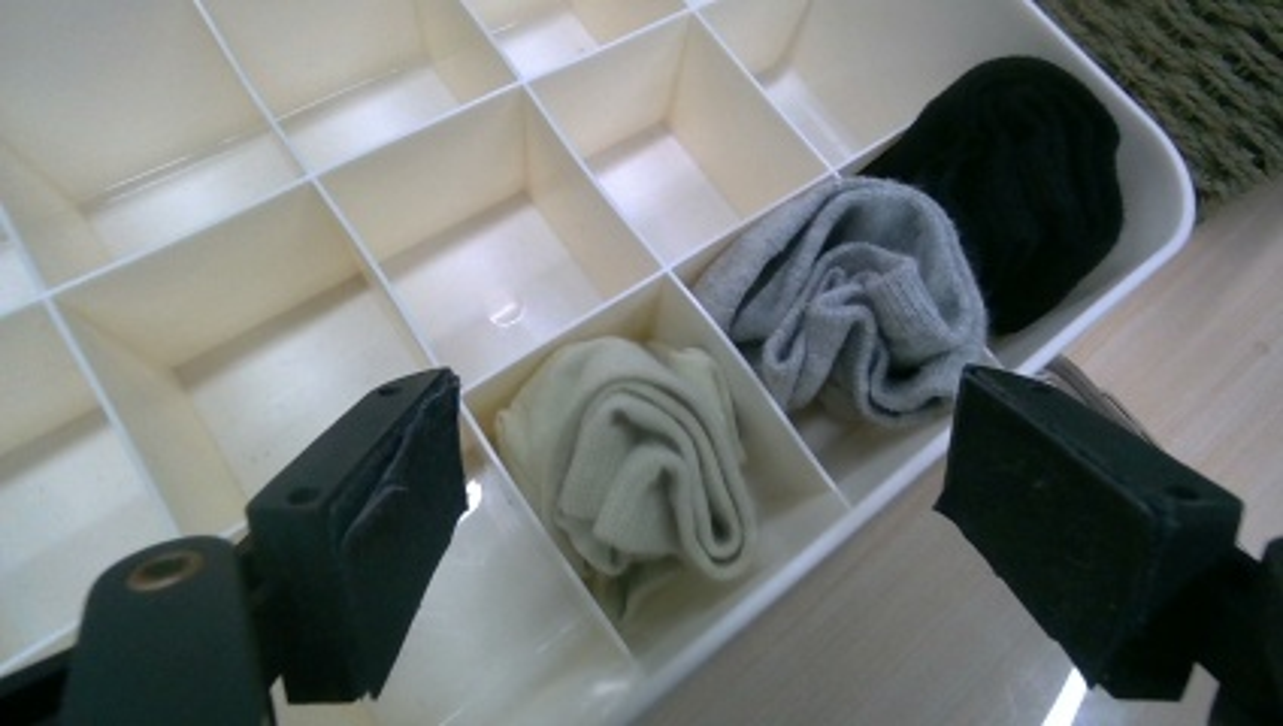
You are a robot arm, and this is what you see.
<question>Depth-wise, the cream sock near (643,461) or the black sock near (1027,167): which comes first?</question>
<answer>the cream sock</answer>
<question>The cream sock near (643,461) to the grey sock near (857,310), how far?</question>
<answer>57 mm</answer>
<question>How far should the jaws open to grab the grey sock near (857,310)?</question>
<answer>52 mm</answer>
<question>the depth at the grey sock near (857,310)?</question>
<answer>137 mm</answer>
